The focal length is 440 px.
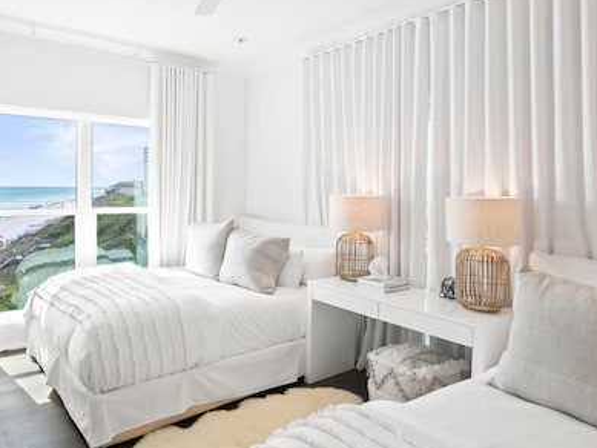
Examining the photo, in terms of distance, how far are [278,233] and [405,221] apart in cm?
130

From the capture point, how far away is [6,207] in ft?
11.4

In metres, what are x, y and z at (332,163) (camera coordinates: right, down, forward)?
(0.27, -0.53, 3.79)

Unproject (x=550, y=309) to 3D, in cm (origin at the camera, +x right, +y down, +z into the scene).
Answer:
(90, 30, 175)

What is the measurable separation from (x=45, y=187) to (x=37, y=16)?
1456 millimetres

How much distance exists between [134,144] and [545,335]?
3.74 m

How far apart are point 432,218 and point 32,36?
135 inches

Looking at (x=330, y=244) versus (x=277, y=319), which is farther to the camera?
(x=330, y=244)

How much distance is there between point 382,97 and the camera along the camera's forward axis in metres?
3.33

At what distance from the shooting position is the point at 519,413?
1.67 m

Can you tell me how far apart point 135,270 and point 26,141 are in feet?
5.27

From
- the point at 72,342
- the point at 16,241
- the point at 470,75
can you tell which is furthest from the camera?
the point at 16,241

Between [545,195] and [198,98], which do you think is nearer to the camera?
[545,195]

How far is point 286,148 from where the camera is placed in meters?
4.33

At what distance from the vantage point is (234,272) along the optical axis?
10.9 ft

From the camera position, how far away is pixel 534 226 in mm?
2640

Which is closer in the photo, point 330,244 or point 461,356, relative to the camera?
point 461,356

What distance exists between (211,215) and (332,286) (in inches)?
78.6

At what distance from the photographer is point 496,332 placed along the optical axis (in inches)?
92.5

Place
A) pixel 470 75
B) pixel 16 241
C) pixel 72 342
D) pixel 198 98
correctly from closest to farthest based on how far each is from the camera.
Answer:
pixel 72 342
pixel 470 75
pixel 16 241
pixel 198 98

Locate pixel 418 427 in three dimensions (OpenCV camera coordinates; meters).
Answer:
(0.35, 0.61, 1.42)

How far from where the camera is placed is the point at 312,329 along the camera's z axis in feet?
10.2

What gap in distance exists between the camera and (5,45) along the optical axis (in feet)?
10.5
